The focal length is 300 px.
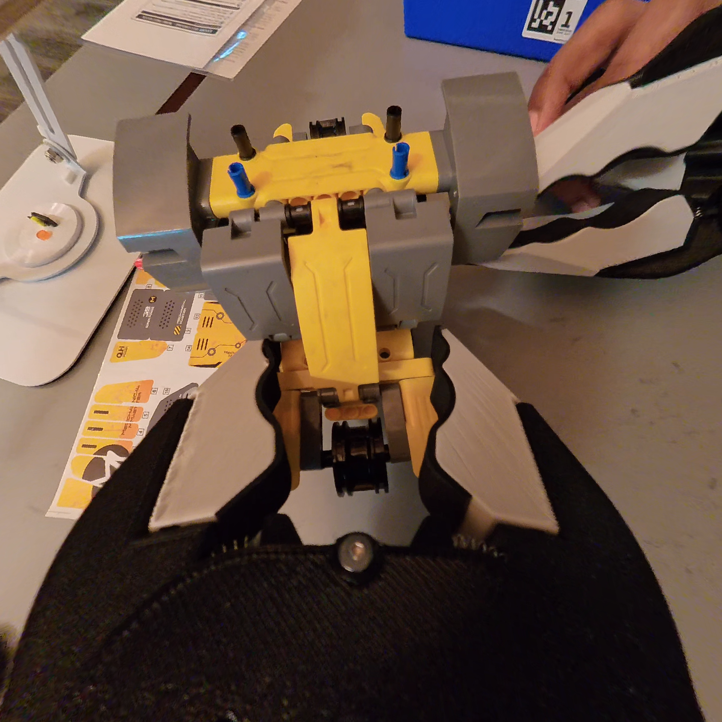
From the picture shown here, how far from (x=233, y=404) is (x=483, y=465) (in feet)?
0.228

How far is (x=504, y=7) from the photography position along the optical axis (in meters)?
0.258

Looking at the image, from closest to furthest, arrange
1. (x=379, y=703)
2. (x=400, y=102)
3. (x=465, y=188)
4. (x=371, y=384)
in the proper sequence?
1. (x=379, y=703)
2. (x=465, y=188)
3. (x=371, y=384)
4. (x=400, y=102)

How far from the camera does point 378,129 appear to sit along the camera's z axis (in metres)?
0.108

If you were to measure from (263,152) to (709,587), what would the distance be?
11.00 inches

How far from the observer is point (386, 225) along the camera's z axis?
8.7cm

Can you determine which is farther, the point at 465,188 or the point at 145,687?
the point at 465,188

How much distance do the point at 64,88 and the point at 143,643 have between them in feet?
1.709

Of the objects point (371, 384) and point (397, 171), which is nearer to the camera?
point (397, 171)

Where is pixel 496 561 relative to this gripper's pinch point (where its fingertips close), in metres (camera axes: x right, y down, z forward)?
(0.023, 0.048, -0.101)

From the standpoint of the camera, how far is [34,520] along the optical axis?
185 millimetres

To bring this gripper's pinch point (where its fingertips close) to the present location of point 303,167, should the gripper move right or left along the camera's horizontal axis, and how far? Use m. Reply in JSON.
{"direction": "left", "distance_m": 0.019}

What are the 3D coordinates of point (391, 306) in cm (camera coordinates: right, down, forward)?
(1.0, -1.9, 10.4)

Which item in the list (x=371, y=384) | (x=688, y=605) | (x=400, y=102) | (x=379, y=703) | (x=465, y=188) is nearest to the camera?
(x=379, y=703)

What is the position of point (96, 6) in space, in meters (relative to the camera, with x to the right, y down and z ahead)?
(-1.555, -2.082, 1.781)

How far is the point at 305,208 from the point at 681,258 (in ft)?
0.570

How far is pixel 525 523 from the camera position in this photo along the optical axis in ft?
0.199

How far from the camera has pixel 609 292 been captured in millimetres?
205

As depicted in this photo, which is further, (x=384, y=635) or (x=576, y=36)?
(x=576, y=36)

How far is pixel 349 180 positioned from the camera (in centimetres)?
9.4

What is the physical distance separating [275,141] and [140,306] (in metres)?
0.189

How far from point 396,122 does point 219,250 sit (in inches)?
2.67

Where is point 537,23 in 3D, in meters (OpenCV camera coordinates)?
(0.151, -0.289, 0.259)

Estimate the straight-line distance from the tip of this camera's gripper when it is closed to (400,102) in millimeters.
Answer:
261

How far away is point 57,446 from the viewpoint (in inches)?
7.84

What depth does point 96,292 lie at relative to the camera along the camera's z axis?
0.233 metres

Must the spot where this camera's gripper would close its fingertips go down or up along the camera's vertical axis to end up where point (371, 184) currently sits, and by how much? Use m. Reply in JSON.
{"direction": "up", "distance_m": 0.040}
